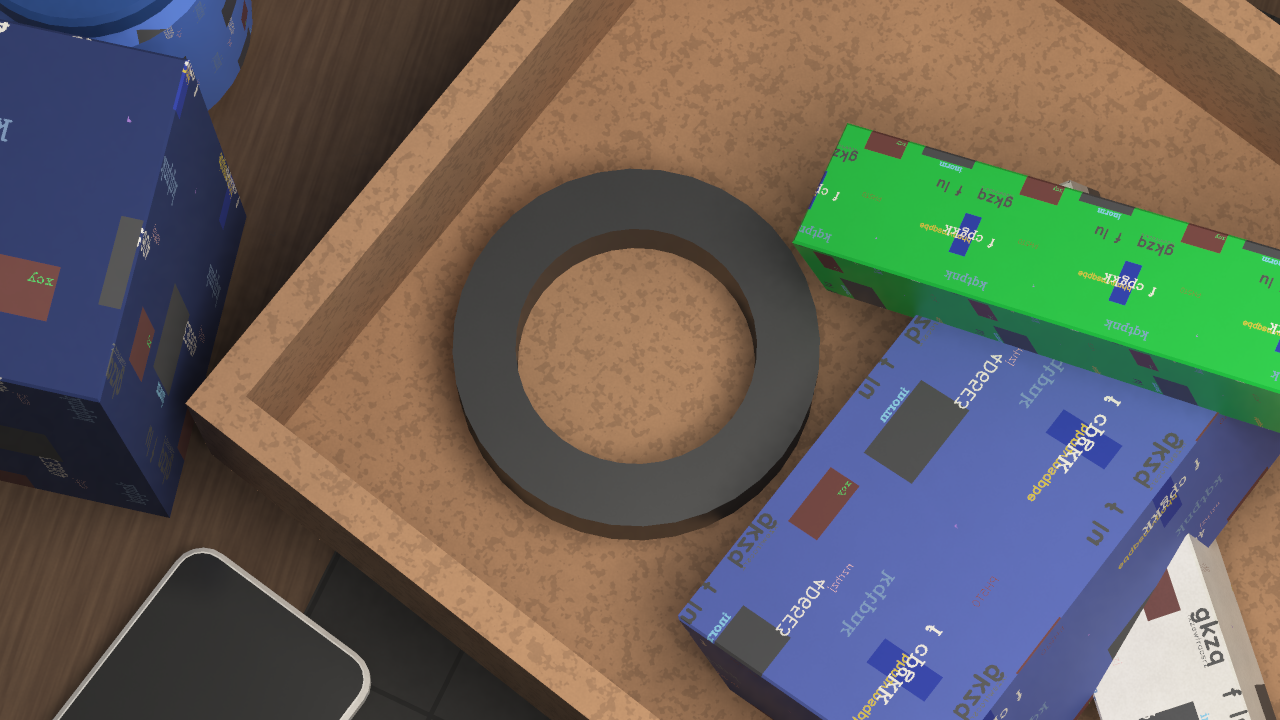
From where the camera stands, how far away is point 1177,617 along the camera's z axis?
122.1cm

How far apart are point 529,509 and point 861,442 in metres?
0.120

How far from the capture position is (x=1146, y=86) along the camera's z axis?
131.0cm

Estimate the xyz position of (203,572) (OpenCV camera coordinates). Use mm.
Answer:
(-137, 67, 1267)

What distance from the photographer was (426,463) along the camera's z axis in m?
1.282

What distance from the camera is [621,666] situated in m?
1.267

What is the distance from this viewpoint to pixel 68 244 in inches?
44.28

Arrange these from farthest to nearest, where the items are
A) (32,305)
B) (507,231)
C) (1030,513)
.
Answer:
1. (507,231)
2. (1030,513)
3. (32,305)

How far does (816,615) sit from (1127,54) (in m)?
0.234

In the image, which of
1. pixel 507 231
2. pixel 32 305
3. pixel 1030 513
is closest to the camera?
pixel 32 305

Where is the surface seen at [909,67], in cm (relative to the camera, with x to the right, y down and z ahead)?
(8.8, -9.5, 131.2)

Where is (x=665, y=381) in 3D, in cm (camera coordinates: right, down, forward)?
(0.8, 0.7, 128.8)

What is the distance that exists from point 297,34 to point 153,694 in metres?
0.223

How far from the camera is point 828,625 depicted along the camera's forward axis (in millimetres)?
1198

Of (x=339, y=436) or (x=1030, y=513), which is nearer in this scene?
(x=1030, y=513)

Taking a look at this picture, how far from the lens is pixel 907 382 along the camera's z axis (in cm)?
122.5

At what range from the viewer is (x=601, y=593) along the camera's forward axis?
4.175 feet

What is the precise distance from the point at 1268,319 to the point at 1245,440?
0.234 ft

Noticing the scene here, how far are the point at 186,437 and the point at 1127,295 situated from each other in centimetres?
30.7

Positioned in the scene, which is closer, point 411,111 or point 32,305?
point 32,305

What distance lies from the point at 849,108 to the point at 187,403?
0.803 ft

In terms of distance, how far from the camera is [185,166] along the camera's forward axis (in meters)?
1.170

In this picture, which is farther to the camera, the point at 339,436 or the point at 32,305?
the point at 339,436
